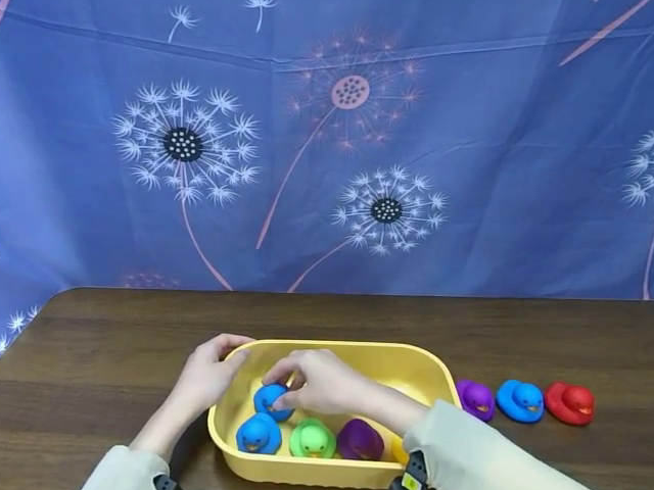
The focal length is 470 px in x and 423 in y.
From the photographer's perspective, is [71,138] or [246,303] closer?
[71,138]

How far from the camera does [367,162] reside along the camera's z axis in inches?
23.44

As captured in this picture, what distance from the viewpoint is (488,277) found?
0.732 meters

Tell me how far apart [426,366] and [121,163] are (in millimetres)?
459

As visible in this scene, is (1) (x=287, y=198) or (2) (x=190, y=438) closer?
(2) (x=190, y=438)

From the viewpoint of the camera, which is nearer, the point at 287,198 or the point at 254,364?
the point at 254,364

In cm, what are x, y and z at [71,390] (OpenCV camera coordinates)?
(-31.3, 19.8, 55.2)

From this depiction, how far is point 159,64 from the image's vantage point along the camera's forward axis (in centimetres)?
50.5

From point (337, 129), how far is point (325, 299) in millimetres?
313

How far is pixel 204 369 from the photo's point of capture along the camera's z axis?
1.570 feet

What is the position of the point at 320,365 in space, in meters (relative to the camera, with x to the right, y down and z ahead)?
(-0.007, 0.128, 0.457)

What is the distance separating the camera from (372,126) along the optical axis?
565mm

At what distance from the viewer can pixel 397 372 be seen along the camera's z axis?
1.846ft

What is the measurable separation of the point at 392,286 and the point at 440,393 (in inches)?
9.67

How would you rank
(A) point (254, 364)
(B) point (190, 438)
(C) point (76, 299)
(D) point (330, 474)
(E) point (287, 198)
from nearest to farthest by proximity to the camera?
(D) point (330, 474)
(B) point (190, 438)
(A) point (254, 364)
(E) point (287, 198)
(C) point (76, 299)

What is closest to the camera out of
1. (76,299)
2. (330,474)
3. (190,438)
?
(330,474)

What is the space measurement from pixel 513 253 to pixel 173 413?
1.667 feet

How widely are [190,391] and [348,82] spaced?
0.396 metres

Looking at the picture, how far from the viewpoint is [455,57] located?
1.703 feet

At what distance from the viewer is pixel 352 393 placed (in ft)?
1.402

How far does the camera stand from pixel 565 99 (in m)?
0.556

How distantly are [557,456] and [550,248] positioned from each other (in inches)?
11.93

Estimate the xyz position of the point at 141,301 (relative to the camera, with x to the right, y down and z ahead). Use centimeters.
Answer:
(-29.4, 9.9, 72.7)
